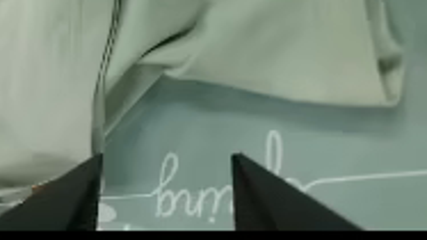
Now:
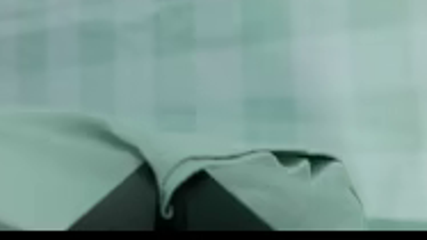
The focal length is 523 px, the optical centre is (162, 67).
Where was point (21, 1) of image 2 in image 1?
out of view
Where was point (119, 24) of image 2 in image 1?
out of view
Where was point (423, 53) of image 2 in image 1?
out of view
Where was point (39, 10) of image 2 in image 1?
out of view
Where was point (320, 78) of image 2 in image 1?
out of view
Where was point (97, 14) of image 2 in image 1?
out of view
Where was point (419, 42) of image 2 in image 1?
out of view
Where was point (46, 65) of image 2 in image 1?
out of view
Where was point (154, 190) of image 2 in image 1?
on the gripper
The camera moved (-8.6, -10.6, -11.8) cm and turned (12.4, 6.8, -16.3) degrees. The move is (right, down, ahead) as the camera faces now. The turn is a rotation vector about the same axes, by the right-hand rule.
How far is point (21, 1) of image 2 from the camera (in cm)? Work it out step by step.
Same point in image 1: out of view, so can't triangulate
Depth by eye ≈ 52.6 cm
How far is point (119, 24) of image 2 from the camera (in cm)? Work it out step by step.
Same point in image 1: out of view, so can't triangulate
Depth by eye ≈ 46.3 cm
